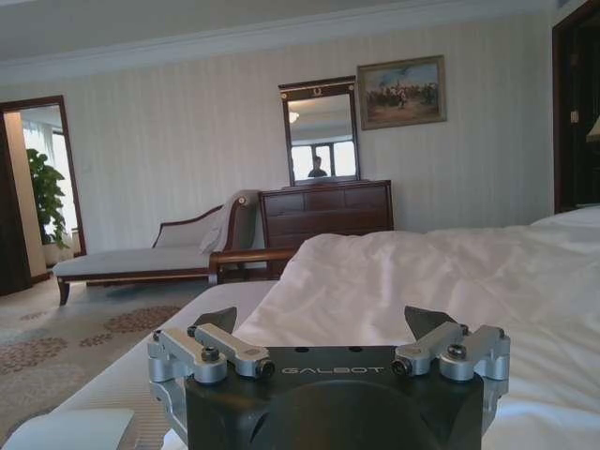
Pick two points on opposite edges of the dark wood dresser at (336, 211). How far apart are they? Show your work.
Physical span ≈ 114.2 cm
Edge pixels: (263, 220), (391, 206)
Span in pixels = √((391 − 263)² + (220 − 206)²) = 129 px
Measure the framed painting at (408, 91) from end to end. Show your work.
Physical span ≈ 80.9 cm
Edge pixels: (359, 97), (445, 88)
Span in pixels = √((445 − 359)² + (97 − 88)²) = 86 px
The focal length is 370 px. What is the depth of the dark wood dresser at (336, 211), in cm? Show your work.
Distance = focal length × physical span / span in pixels = 370 × 114.2 / 129 = 327.6 cm
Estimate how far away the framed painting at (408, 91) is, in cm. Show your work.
Distance = focal length × physical span / span in pixels = 370 × 80.9 / 86 = 348.1 cm
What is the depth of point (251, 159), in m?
3.766
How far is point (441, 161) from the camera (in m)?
3.568
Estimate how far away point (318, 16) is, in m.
3.521
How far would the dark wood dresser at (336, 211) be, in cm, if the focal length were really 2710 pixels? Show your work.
Distance = focal length × physical span / span in pixels = 2710 × 114.2 / 129 = 2399.1 cm
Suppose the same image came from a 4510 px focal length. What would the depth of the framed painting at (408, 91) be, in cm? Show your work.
Distance = focal length × physical span / span in pixels = 4510 × 80.9 / 86 = 4242.5 cm
